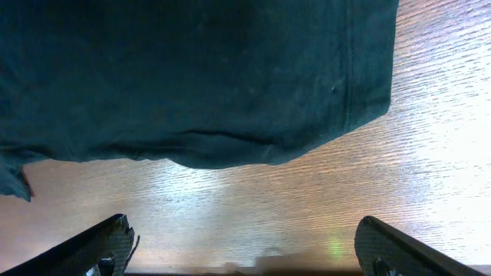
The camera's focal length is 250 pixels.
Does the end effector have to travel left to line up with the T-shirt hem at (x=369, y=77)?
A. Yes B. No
B
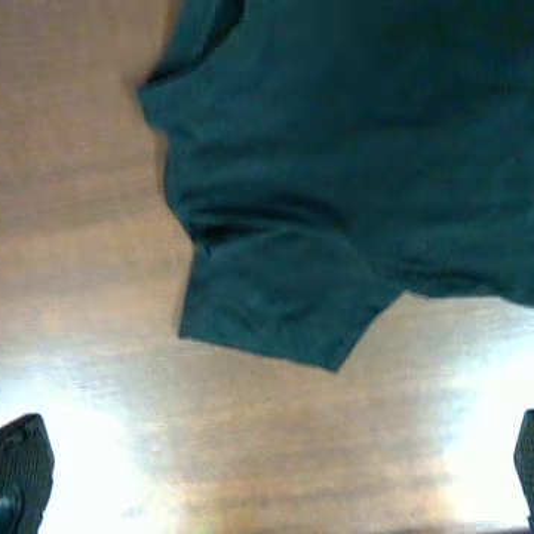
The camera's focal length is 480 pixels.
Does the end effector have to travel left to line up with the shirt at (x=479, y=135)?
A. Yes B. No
B
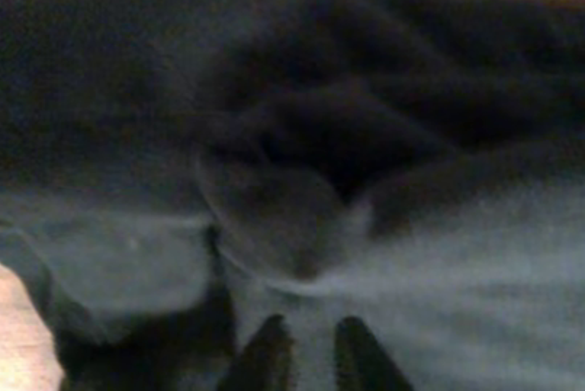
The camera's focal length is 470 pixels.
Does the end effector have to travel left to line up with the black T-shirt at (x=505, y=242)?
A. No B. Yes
A
